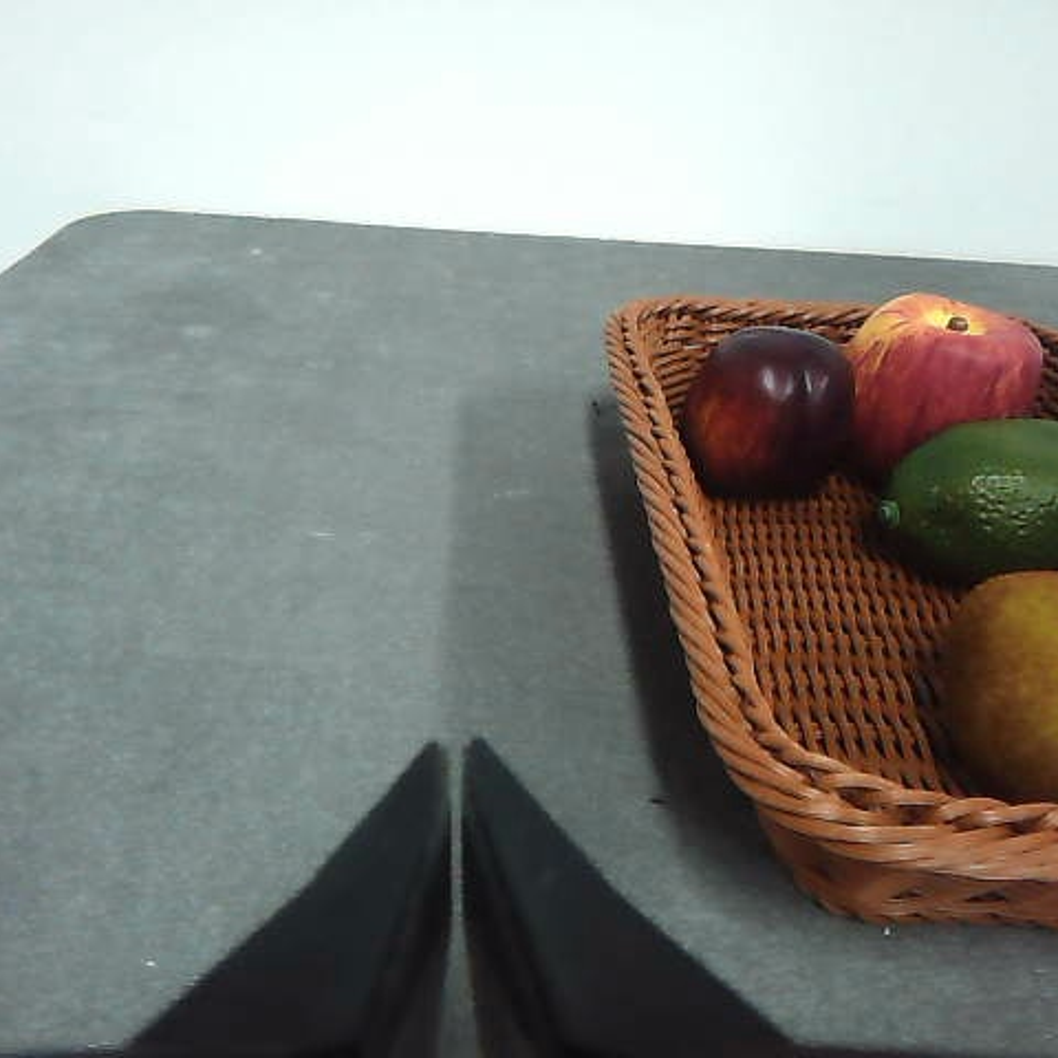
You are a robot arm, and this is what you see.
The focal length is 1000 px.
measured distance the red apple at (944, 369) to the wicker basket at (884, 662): 11.6 centimeters
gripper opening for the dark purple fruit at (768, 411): 6.0 centimeters
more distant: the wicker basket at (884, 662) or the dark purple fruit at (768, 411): the dark purple fruit
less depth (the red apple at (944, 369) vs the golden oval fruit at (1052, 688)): the golden oval fruit
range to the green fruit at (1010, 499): 31.8 centimeters
